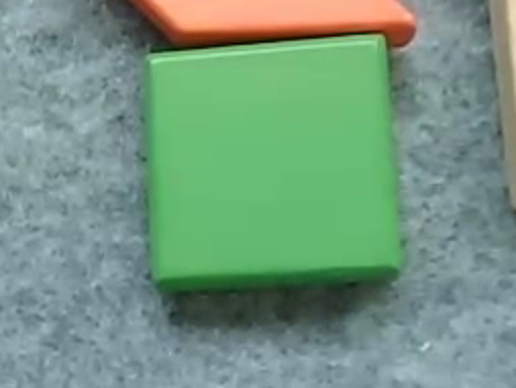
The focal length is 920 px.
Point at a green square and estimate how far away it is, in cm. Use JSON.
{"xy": [272, 154], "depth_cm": 13.0}
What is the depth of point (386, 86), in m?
0.129
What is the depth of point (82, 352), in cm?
14.1
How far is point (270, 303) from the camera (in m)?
0.138
